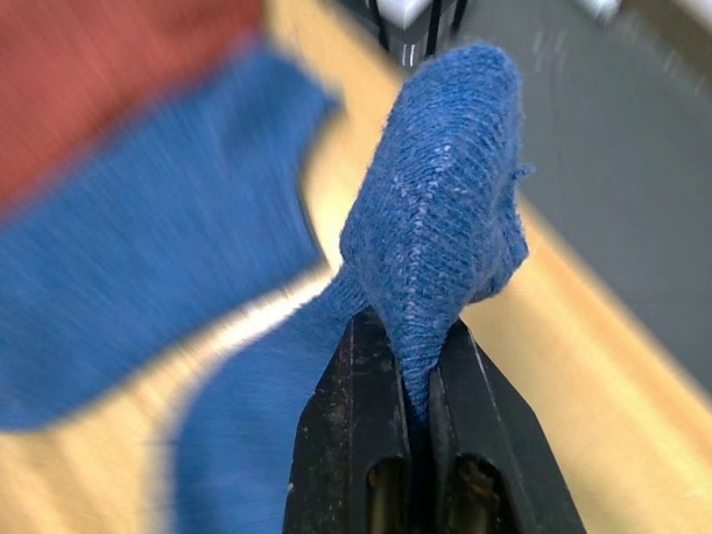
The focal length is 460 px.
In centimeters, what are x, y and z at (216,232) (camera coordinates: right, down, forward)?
(-5.2, -1.3, 16.9)

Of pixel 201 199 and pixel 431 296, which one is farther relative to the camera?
pixel 201 199

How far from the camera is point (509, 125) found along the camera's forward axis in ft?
0.25

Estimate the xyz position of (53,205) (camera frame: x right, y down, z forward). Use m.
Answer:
(-0.115, -0.023, 0.172)

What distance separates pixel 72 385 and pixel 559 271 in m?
0.18

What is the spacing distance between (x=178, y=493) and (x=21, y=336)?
8.2 cm

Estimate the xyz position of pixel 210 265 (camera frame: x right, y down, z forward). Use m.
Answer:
(-0.053, -0.001, 0.167)

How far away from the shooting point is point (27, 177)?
175 mm

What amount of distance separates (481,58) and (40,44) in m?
0.20

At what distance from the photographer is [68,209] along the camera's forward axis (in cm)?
17.2

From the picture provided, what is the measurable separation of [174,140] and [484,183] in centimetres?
14.4

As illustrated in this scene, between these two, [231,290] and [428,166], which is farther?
[231,290]

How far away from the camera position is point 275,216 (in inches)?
6.67

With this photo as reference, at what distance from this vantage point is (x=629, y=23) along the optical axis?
87.0 cm

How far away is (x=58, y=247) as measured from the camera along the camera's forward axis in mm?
169

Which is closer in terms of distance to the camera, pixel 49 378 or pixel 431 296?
pixel 431 296

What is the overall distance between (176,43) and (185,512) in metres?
0.17

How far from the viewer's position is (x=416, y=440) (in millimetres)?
70

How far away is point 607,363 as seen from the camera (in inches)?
6.15

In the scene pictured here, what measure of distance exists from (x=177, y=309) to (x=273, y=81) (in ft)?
0.31

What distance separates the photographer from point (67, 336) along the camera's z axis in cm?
16.3
